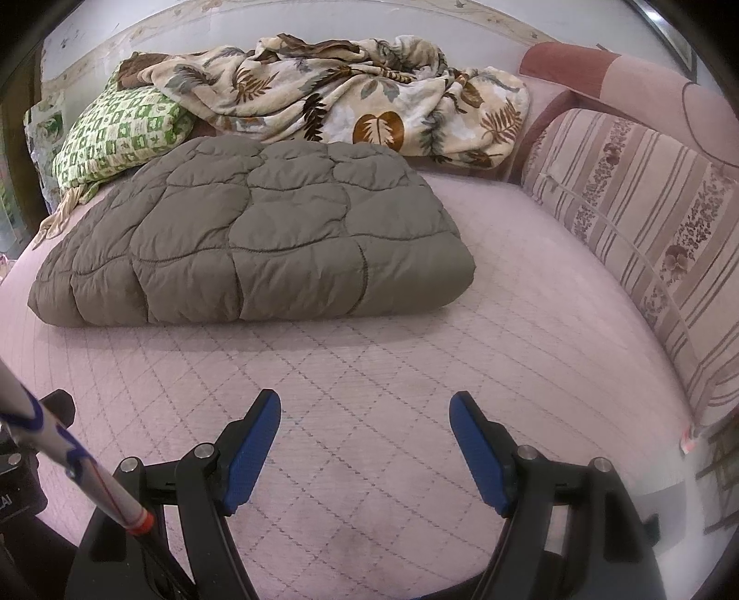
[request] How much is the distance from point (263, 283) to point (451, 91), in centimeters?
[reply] It's about 68.3 centimeters.
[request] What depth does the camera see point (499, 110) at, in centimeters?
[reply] That's 50.8 centimeters.
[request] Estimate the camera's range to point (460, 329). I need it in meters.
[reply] 0.266 meters from the camera.
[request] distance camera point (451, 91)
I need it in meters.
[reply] Roughly 0.512 meters.
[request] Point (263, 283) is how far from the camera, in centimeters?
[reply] About 19.8 centimeters.
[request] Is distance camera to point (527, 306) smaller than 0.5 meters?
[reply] yes
